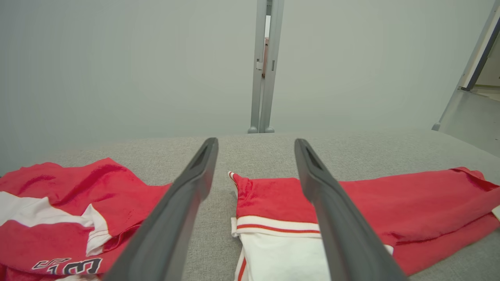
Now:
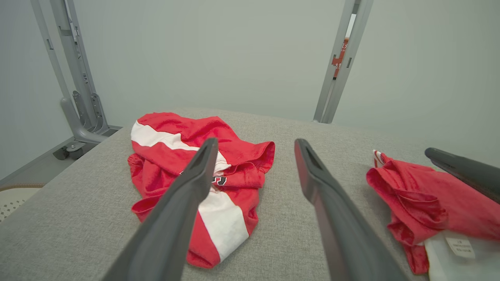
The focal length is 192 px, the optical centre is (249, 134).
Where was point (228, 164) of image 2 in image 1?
[108, 234]
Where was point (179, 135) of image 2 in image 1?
[45, 199]
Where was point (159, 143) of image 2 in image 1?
[8, 221]
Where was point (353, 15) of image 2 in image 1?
[268, 17]
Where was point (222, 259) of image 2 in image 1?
out of view
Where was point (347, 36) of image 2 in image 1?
[267, 37]
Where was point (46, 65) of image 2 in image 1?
out of view
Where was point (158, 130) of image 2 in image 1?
[20, 195]
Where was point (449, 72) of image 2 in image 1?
[363, 63]
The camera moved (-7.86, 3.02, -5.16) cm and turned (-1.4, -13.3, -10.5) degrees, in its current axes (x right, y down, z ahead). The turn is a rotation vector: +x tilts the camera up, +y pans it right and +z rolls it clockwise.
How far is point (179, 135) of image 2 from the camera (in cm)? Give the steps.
In image 1: (45, 199)
Lens distortion: too large to triangulate
Depth by eye ≈ 31.6 cm
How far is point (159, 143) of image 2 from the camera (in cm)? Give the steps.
In image 1: (8, 221)
Lens distortion: too large to triangulate
Depth by eye ≈ 28.6 cm
